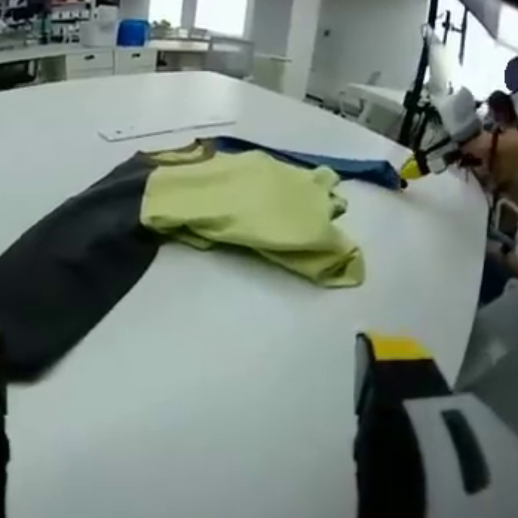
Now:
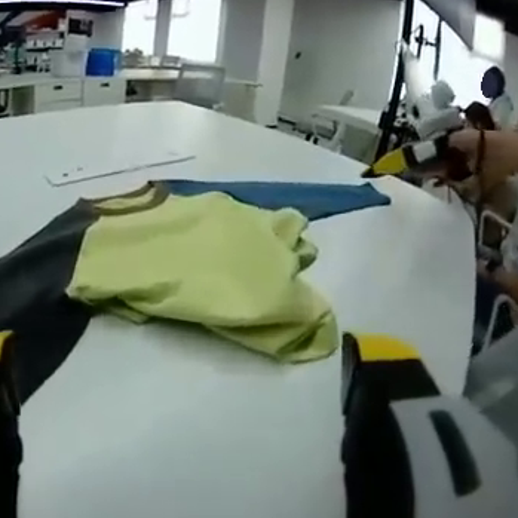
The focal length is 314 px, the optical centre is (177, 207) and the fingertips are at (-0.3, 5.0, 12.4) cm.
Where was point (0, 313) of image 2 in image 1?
[81, 242]
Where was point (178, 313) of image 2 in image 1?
[237, 239]
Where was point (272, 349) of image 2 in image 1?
[313, 272]
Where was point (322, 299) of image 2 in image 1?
[352, 241]
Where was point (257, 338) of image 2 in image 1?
[300, 263]
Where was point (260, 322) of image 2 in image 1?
[304, 248]
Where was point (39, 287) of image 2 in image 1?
[114, 219]
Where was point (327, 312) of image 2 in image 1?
[356, 248]
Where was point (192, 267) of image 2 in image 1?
[246, 205]
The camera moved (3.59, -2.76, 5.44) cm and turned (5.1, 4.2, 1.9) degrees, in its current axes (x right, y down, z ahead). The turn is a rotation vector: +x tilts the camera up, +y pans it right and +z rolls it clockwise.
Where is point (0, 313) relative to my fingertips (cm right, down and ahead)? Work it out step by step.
In image 1: (81, 242)
Lens distortion: too large to triangulate
Depth by eye ≈ 22.3 cm
Right of the camera ≈ -14.8 cm
Down from the camera ≈ 9.0 cm
Offset = (right, down, depth) − fingertips = (-14.8, 9.0, 22.3) − (-0.3, 5.0, 12.4) = (-14.5, 4.0, 9.9) cm
Would closing now pinch that exact spot? no
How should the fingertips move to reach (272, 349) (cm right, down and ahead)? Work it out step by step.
In image 1: (313, 272)
Lens distortion: too large to triangulate
Depth by eye ≈ 21.5 cm
Right of the camera ≈ 7.3 cm
Down from the camera ≈ 10.9 cm
Offset = (right, down, depth) − fingertips = (7.3, 10.9, 21.5) − (-0.3, 5.0, 12.4) = (7.6, 5.9, 9.1) cm
Would closing now pinch that exact spot? no
